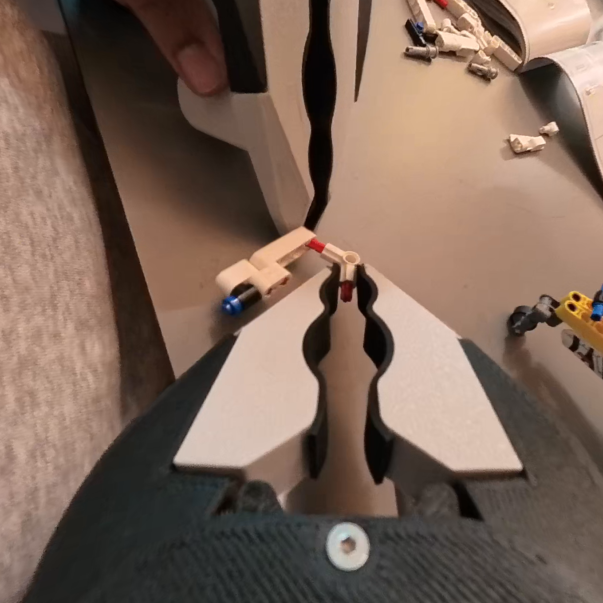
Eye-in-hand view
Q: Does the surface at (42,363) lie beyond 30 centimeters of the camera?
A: Nope
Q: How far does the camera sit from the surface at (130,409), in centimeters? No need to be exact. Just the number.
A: 14
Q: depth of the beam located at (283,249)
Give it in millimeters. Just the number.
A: 145
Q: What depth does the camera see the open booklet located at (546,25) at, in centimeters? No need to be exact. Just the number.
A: 27
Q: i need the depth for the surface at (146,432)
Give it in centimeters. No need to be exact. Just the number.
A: 7
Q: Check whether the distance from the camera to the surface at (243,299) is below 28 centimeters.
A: Yep
